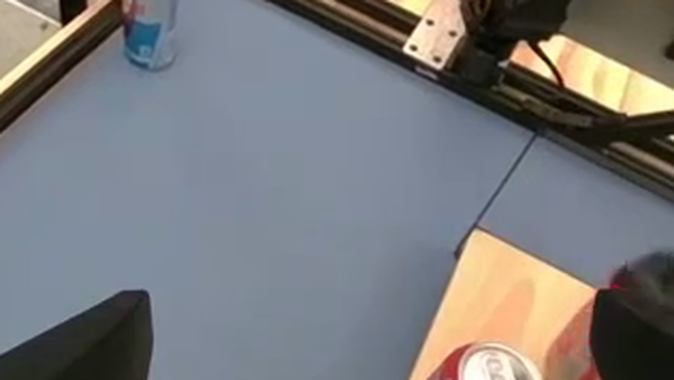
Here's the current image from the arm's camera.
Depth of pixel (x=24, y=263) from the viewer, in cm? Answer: 56.4
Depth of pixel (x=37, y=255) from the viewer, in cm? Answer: 57.3
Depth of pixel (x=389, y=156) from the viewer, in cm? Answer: 73.3
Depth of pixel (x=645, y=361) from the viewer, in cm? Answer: 9.3
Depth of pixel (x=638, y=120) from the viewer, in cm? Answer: 76.6
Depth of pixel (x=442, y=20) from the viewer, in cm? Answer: 85.6
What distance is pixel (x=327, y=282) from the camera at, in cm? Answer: 62.4
